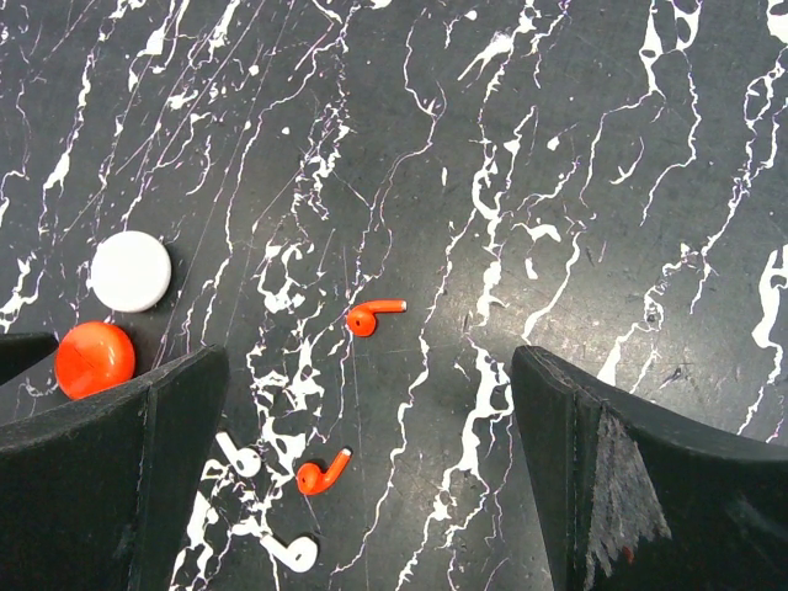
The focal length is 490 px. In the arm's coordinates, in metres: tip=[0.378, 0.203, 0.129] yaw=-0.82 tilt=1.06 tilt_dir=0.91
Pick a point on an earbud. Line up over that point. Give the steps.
Earbud: pixel (362, 323)
Where the gripper would land: (431, 363)
Error right in the picture ~ -0.034 m
Error up in the picture ~ 0.021 m
Picture right, in the arm's axes = (cos(yaw), sin(yaw)) = (cos(-0.82), sin(-0.82)) = (0.682, -0.731)
Picture up, in the arm's axes = (-sin(yaw), cos(yaw)) = (0.731, 0.682)
Move = error right * picture right + error up * picture up = -0.034 * (0.682, -0.731) + 0.021 * (0.731, 0.682) = (-0.008, 0.039) m
Target = tip + move = (0.378, 0.203) + (-0.008, 0.039) = (0.370, 0.242) m
Distance to move = sqrt((-0.008)**2 + 0.039**2) = 0.040 m
Lined up before moving (within 0.02 m)? 0.040 >= 0.02, so no
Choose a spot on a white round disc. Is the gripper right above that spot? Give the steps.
White round disc: pixel (132, 267)
Where the gripper would land: (431, 363)
Error right in the picture ~ -0.177 m
Error up in the picture ~ 0.058 m
Picture right, in the arm's axes = (cos(yaw), sin(yaw)) = (cos(-0.82), sin(-0.82)) = (0.682, -0.731)
Picture up, in the arm's axes = (-sin(yaw), cos(yaw)) = (0.731, 0.682)
Move = error right * picture right + error up * picture up = -0.177 * (0.682, -0.731) + 0.058 * (0.731, 0.682) = (-0.078, 0.169) m
Target = tip + move = (0.378, 0.203) + (-0.078, 0.169) = (0.300, 0.372) m
Distance to move = sqrt((-0.078)**2 + 0.169**2) = 0.186 m
Lined up (within 0.02 m)? 0.186 >= 0.02, so no
